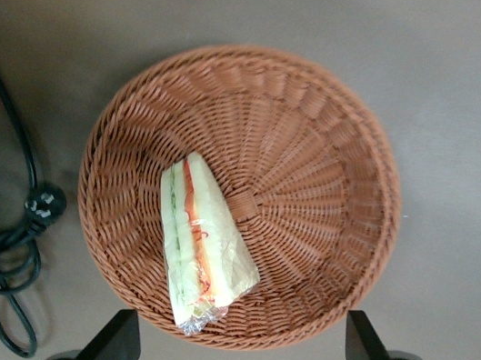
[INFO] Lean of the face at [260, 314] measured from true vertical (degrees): 26
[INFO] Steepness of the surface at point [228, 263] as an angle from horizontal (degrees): 79
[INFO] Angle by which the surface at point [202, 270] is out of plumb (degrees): 46
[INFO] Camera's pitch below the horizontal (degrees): 75
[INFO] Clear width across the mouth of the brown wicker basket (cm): 27.1
